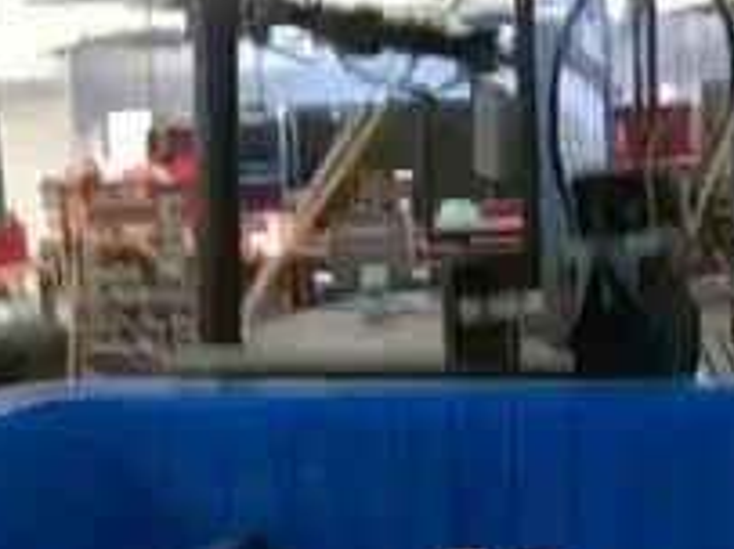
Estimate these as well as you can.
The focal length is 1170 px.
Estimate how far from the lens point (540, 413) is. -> Point (540, 413) sits about 0.593 metres away.
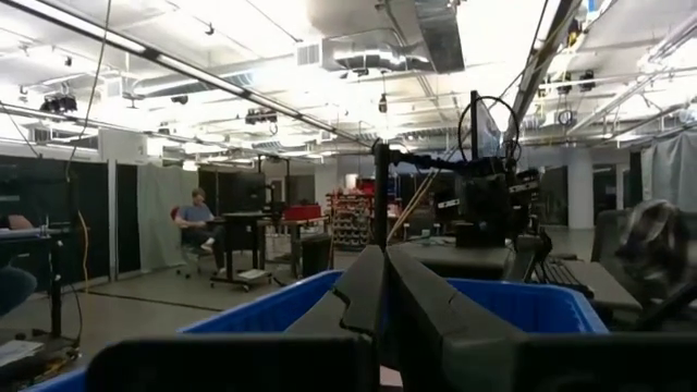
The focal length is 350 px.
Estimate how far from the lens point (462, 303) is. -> Point (462, 303) sits about 0.068 metres away.
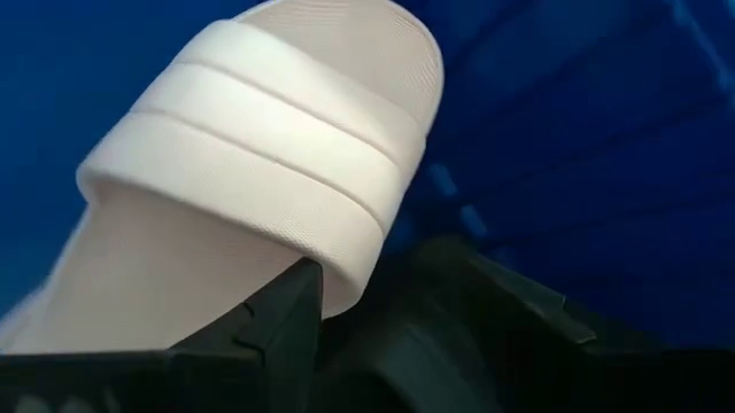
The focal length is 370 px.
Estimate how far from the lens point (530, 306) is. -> Point (530, 306) sits about 0.073 metres away.
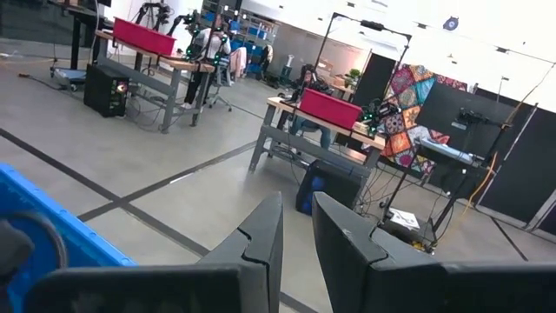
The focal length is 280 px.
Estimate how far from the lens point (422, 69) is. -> Point (422, 69) sits about 4.548 metres away.
